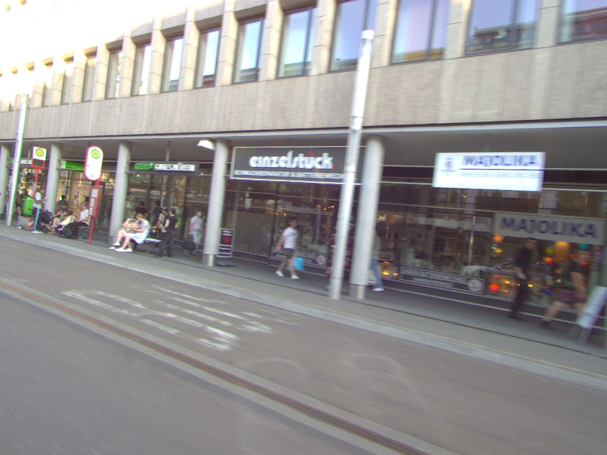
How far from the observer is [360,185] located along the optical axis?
9.20m

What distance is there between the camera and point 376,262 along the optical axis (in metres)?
10.8

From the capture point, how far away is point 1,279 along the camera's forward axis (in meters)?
7.38

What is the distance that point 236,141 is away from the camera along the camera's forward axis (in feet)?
38.5

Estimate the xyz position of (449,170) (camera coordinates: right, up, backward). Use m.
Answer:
(3.22, 1.21, -8.10)

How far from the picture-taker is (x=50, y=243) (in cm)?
1240

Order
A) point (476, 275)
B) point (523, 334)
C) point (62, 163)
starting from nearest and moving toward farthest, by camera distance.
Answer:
point (523, 334) < point (476, 275) < point (62, 163)

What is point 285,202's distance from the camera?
575 inches

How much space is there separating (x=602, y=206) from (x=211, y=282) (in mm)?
9741

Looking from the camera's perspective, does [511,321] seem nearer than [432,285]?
Yes

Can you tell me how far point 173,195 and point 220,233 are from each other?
14016 mm

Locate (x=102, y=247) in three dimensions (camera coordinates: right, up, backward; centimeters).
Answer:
(-720, -69, -1382)

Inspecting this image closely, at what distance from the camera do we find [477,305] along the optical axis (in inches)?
405

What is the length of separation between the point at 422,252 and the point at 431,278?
2243 mm

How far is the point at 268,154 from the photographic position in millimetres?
10816

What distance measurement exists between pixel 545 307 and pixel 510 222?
2333mm

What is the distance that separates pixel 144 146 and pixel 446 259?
38.8 ft

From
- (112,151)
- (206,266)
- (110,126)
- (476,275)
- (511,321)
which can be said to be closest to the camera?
(511,321)

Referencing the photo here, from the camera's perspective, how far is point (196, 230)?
45.5ft

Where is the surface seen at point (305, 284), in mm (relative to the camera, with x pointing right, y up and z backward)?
(65, -1557, -10569)

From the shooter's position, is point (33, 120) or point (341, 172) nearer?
point (341, 172)

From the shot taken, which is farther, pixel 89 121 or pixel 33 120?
pixel 33 120

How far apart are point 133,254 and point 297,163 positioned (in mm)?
6437
